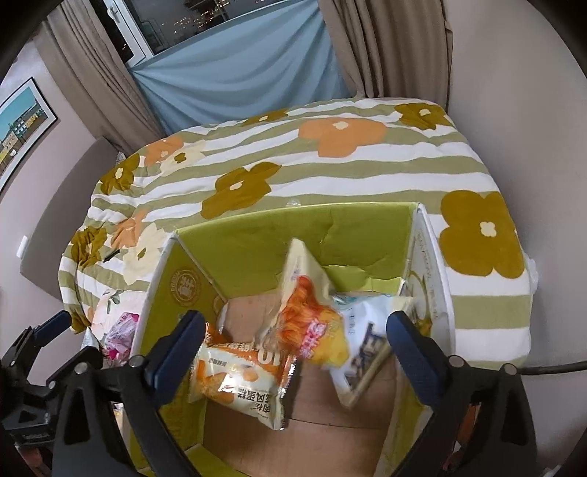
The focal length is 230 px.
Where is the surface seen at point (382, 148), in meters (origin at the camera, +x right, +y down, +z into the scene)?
(0.274, -0.316, 0.609)

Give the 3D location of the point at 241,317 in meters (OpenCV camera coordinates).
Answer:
(-0.070, 0.087, 0.280)

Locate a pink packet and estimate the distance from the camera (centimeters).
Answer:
(120, 330), 27.8 centimeters

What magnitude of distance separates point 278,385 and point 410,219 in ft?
0.639

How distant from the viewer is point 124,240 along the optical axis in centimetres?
81.0

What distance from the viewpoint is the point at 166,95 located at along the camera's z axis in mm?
1016

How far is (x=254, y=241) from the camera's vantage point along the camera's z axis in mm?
220

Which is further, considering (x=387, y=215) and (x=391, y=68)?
(x=391, y=68)

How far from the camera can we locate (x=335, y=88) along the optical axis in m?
1.009

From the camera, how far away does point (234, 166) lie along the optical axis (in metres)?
0.759

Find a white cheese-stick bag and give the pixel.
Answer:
[323,330]

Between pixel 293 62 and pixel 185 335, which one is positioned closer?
pixel 185 335

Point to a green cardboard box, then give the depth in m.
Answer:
[264,245], 0.222 m

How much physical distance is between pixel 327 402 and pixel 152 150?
53.27 inches

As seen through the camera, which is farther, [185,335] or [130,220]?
[130,220]

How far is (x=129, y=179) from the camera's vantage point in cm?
93.7

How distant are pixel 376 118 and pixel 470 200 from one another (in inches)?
18.65

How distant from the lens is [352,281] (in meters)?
0.248

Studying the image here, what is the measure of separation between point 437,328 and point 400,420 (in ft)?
0.366

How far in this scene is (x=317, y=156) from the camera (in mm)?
670
